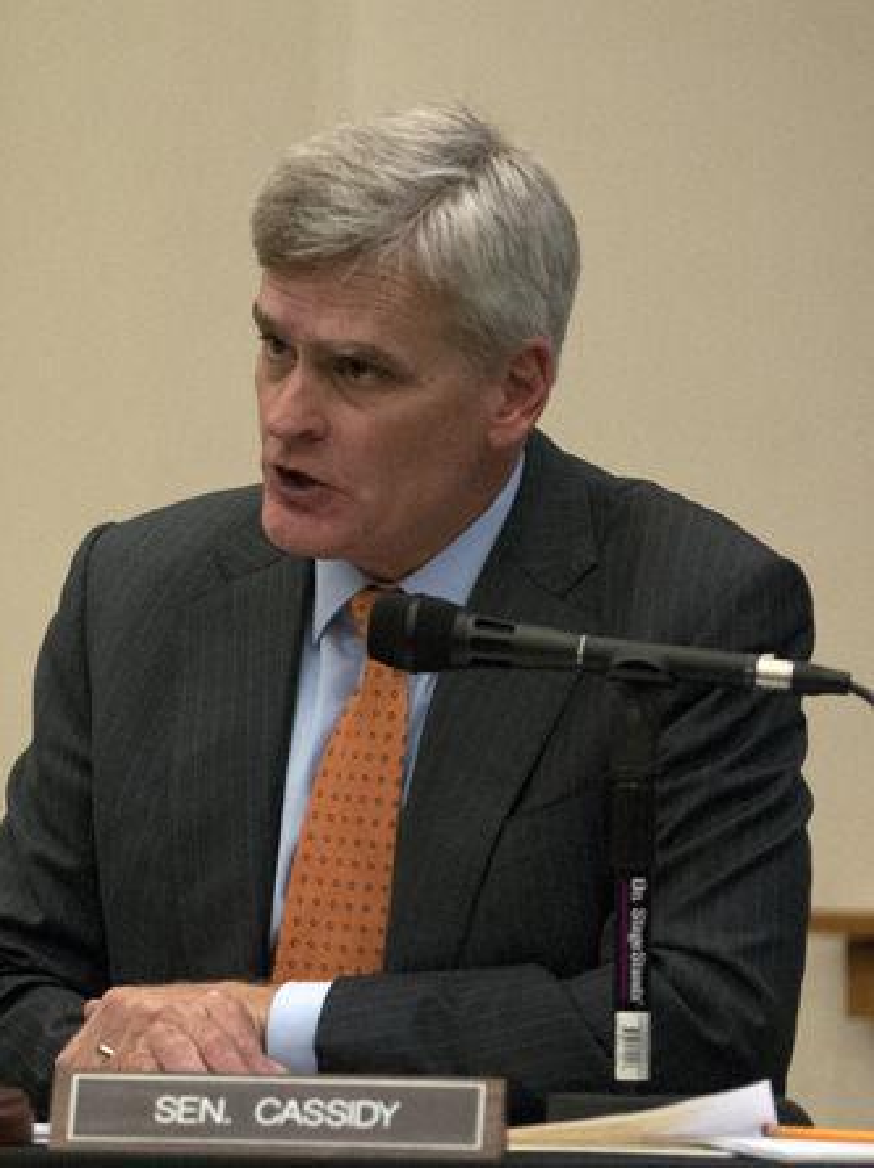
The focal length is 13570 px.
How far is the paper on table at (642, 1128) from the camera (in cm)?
770.9
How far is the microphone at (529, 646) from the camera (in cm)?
783.3
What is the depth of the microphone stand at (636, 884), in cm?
783.6
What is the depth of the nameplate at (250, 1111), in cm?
761.1
